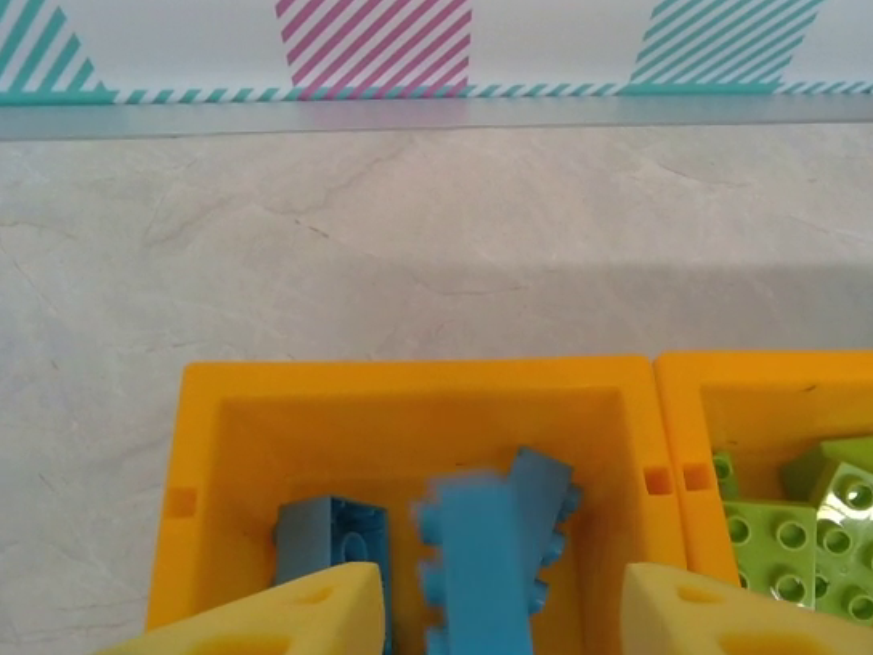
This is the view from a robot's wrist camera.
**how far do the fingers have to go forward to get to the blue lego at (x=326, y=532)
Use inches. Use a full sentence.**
The along-axis distance from the fingertips to the blue lego at (x=326, y=532) works out to 2.8 in.

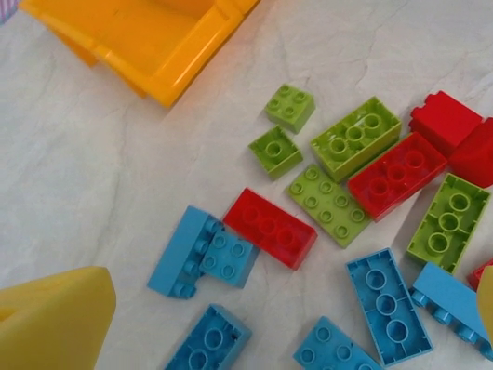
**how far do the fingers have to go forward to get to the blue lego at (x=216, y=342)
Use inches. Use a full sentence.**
The along-axis distance from the fingertips to the blue lego at (x=216, y=342) works out to 3.7 in.

